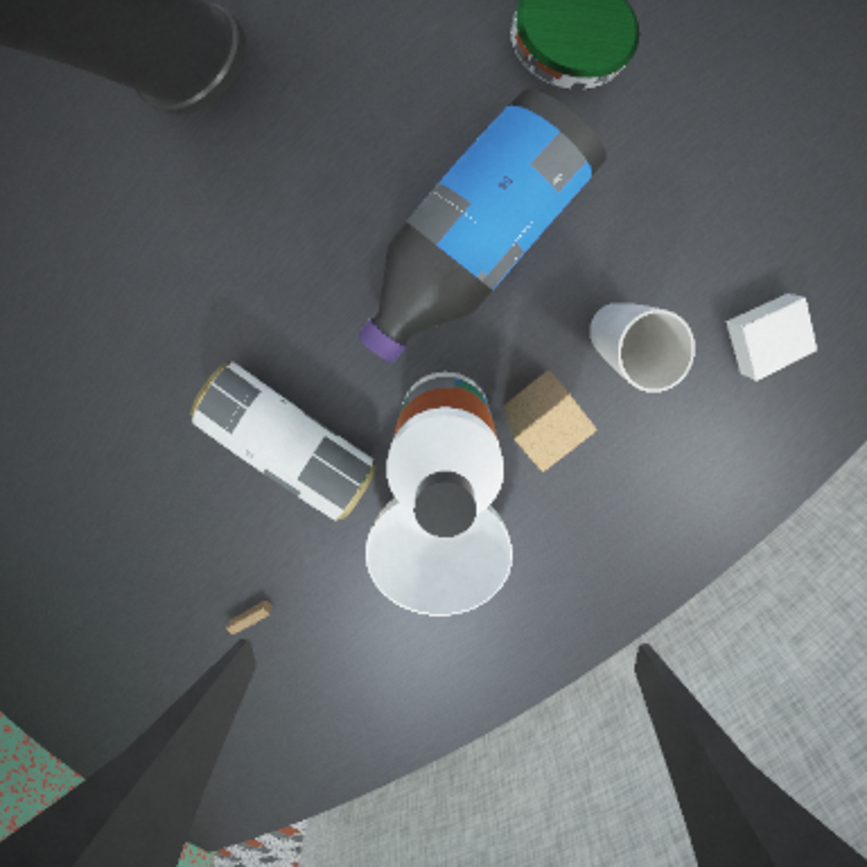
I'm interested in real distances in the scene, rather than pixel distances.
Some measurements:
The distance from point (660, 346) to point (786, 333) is 11.6 cm.
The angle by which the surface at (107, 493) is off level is 0°.
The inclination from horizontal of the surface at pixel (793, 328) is 0°.
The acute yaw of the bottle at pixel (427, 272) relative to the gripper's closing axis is 51°.
